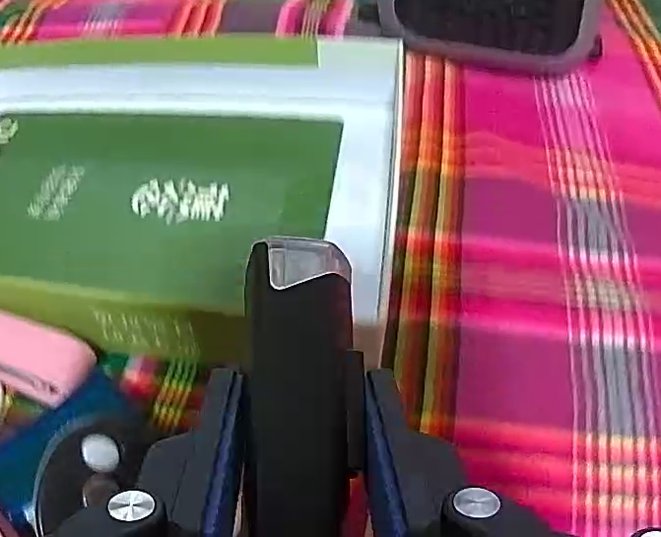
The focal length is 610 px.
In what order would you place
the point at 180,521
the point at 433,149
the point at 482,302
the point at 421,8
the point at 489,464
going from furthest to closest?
1. the point at 421,8
2. the point at 433,149
3. the point at 482,302
4. the point at 489,464
5. the point at 180,521

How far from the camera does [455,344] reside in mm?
195

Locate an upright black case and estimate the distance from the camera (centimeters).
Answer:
(298, 403), 10.7 centimeters

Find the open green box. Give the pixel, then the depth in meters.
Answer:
[141,190], 0.242 meters

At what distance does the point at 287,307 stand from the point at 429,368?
8.8 cm

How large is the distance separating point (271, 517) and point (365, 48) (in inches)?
8.23

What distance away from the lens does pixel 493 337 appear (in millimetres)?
196

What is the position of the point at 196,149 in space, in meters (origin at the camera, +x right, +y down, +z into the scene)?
(-0.058, -0.052, 0.257)

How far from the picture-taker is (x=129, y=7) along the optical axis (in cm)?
35.1

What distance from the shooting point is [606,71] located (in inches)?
11.92

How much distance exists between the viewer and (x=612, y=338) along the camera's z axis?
0.19 m

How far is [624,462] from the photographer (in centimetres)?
16.5

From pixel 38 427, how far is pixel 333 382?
4.13 inches

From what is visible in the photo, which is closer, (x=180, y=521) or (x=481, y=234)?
(x=180, y=521)

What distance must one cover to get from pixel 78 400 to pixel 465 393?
0.12m

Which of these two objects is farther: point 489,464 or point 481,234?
point 481,234

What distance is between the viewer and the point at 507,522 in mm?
74

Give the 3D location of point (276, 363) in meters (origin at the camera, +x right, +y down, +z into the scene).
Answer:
(-0.010, 0.017, 0.110)

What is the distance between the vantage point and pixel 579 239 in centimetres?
22.3
